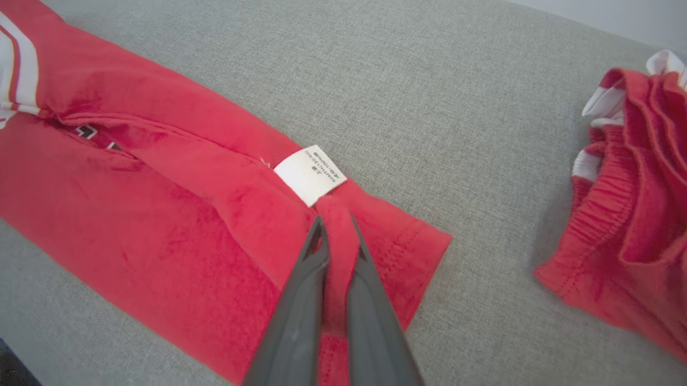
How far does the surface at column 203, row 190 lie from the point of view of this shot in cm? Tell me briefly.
Estimated at 13.3 centimetres.
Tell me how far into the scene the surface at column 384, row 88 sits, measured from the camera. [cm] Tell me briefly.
The camera is 18.4 centimetres from the surface at column 384, row 88.
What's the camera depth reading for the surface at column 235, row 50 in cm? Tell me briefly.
Estimated at 20.9 centimetres.
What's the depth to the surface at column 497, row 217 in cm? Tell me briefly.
The surface at column 497, row 217 sits about 14.3 centimetres away.
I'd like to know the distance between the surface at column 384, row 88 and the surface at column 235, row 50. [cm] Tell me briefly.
Just about 12.3 centimetres.
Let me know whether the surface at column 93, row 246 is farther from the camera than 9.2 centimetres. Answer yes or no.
yes
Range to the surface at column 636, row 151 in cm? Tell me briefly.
Estimated at 11.0 centimetres.
